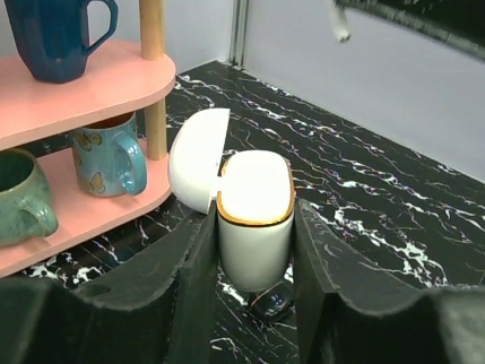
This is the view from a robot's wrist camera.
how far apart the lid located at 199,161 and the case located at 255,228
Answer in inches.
0.9 inches
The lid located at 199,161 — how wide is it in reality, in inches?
0.6 inches
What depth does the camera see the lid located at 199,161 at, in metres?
0.121 metres
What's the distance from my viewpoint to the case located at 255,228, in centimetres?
11.8 centimetres
